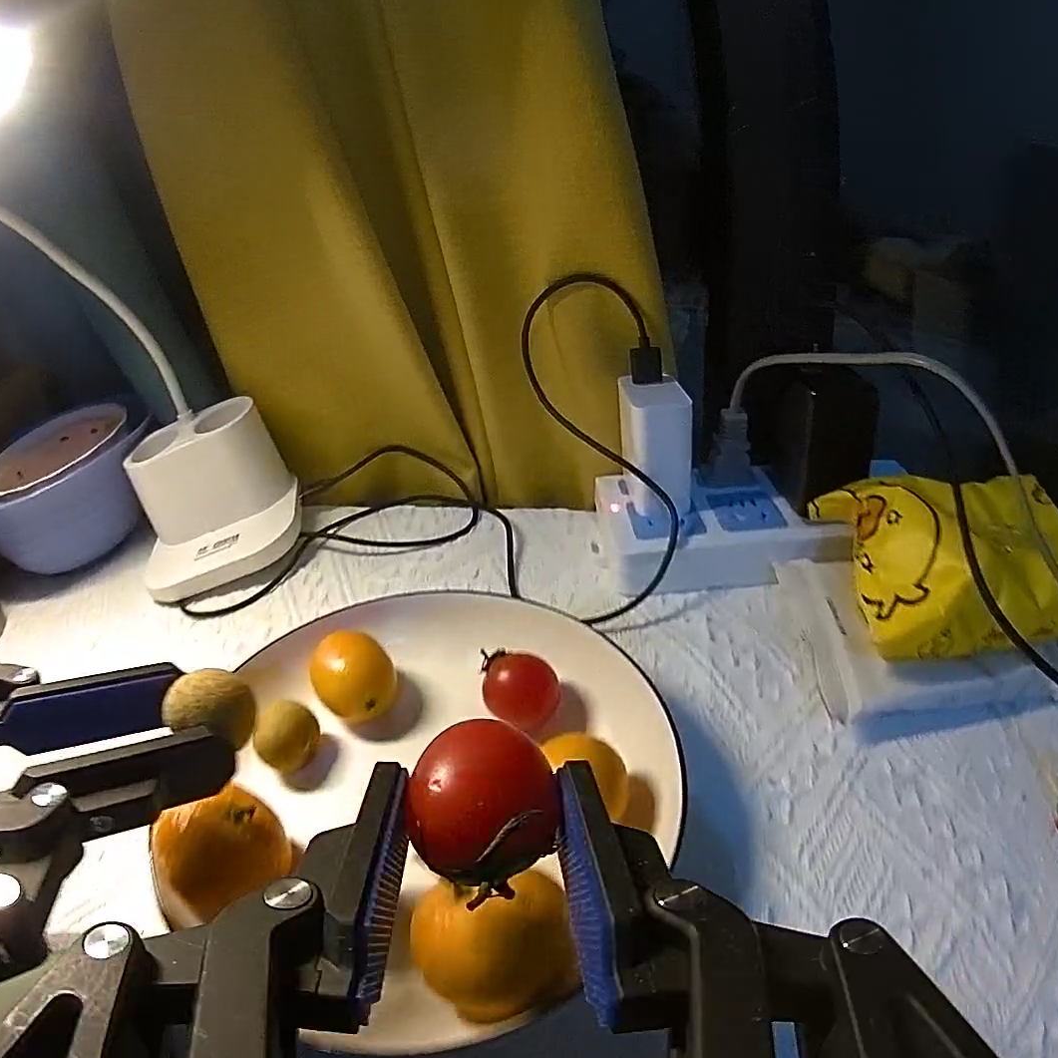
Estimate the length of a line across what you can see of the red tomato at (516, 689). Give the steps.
True size ≈ 2.6 cm
Opposite edges: (482, 685), (559, 696)
Apparent size = √((559 - 482)² + (696 - 685)²) = 78 px
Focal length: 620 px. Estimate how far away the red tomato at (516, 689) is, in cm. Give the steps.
Distance from the camera = focal length · true size / apparent size = 620 · 2.6 / 78 = 20.7 cm
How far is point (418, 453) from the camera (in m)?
0.342
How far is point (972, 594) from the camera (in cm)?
16.0
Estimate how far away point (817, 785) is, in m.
0.181
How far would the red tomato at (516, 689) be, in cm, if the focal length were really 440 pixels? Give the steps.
Distance from the camera = focal length · true size / apparent size = 440 · 2.6 / 78 = 14.7 cm
